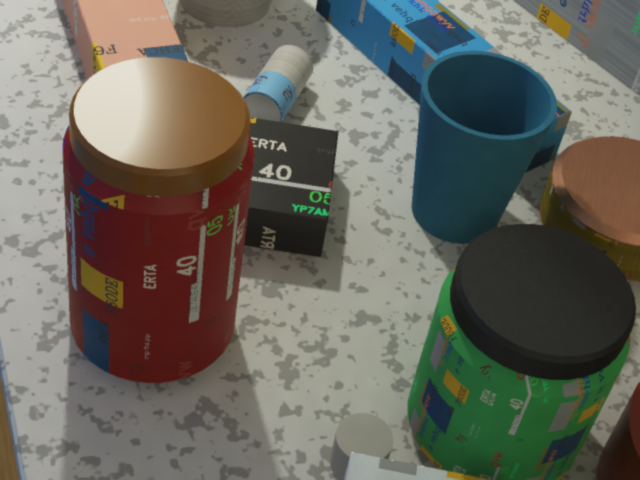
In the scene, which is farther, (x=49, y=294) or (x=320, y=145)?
(x=320, y=145)

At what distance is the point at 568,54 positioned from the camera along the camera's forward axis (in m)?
0.771

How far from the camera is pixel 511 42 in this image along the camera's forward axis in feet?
2.535

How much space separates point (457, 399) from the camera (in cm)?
49.5

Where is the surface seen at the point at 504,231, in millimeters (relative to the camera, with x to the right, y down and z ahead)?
(79, -4, 505)

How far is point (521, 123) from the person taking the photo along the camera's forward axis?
625mm

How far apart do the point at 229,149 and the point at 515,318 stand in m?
0.132

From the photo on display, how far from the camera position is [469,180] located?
1.957 feet

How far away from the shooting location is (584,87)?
74.9 cm

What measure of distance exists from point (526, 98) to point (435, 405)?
19.0cm

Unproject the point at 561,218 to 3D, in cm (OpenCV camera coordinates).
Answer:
(12.9, -1.1, 62.9)

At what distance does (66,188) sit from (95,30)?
20.6 cm

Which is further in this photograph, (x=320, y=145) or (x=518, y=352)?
(x=320, y=145)

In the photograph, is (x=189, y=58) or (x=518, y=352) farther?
(x=189, y=58)

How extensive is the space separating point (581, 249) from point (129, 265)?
7.53 inches

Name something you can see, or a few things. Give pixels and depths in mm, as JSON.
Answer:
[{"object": "battery", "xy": [279, 83], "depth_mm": 673}, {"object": "cup", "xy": [469, 160], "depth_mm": 585}]

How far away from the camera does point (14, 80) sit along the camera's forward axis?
0.685 m

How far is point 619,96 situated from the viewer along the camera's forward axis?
0.747 metres
